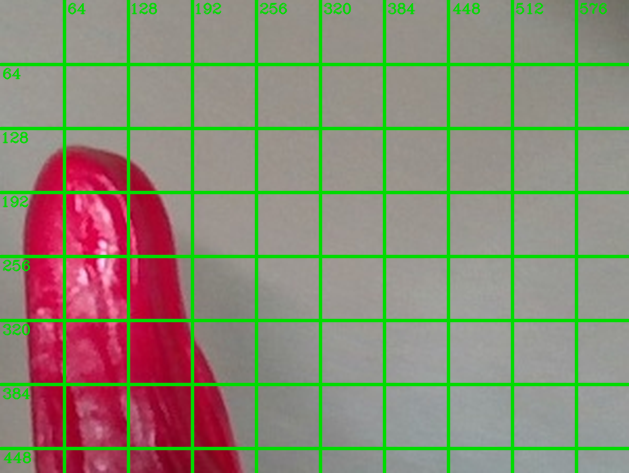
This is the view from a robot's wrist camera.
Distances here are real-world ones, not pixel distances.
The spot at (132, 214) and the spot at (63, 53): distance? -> A straight line from the spot at (132, 214) to the spot at (63, 53) would be 13.8 centimetres long.
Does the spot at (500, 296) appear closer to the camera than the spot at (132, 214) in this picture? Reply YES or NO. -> NO.
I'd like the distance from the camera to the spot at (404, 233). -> The camera is separated from the spot at (404, 233) by 28.4 centimetres.
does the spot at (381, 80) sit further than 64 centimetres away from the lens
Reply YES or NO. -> NO.
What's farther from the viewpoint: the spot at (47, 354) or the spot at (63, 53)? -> Given the spot at (47, 354) and the spot at (63, 53), the farther one from the lens is the spot at (63, 53).
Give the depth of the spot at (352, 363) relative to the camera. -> The range from the camera to the spot at (352, 363) is 27.7 centimetres.
